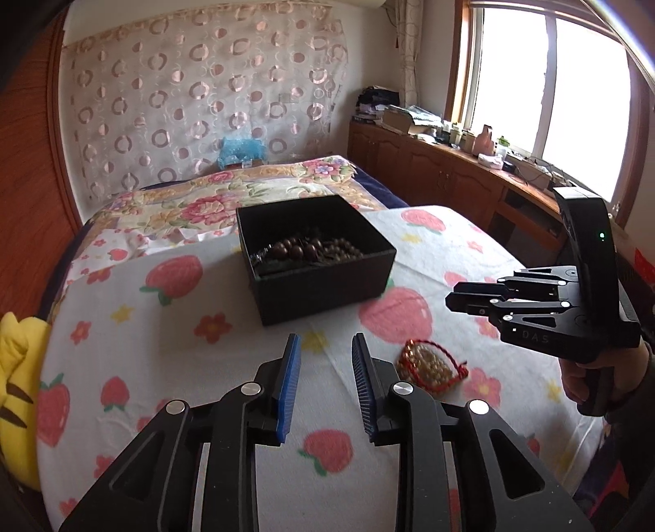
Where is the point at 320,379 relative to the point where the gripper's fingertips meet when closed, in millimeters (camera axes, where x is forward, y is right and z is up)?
(53, -5, -43)

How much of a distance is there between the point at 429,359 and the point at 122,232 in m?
1.076

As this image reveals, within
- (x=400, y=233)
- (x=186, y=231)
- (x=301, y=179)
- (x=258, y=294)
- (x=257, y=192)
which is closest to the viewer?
(x=258, y=294)

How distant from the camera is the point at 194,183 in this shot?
3.690 feet

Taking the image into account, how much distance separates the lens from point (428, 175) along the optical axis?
4.728ft

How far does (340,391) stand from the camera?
0.580 ft

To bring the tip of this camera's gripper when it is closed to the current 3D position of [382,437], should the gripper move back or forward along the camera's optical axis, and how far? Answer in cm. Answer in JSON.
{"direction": "back", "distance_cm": 6.8}

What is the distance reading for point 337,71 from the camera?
61.90 inches

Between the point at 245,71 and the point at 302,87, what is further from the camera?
the point at 302,87

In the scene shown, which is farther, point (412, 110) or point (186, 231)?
point (412, 110)

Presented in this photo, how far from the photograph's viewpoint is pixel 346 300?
0.777ft

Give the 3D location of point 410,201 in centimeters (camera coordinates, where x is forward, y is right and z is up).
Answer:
(166.7, 59.2, 54.9)

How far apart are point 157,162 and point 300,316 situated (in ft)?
6.597

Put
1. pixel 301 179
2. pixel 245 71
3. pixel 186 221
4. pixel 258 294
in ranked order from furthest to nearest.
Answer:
pixel 245 71 → pixel 301 179 → pixel 186 221 → pixel 258 294

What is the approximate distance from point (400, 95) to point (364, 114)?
1.234 feet

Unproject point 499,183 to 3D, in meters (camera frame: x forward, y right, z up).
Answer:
(1.013, 0.890, 0.493)

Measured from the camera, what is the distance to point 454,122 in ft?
4.914

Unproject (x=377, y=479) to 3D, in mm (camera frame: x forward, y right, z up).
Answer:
(126, 33, -134)

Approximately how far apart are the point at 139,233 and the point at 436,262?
97.5 cm

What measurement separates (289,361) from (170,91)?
206.9cm

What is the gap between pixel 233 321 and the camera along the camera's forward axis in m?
0.218

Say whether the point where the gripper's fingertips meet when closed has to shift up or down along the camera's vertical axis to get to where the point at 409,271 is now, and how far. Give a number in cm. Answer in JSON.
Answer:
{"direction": "up", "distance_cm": 4.3}

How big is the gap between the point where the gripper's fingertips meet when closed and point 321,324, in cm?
9.4

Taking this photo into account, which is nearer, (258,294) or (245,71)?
(258,294)

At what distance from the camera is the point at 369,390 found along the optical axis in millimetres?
80

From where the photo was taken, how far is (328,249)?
283 millimetres

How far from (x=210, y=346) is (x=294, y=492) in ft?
0.448
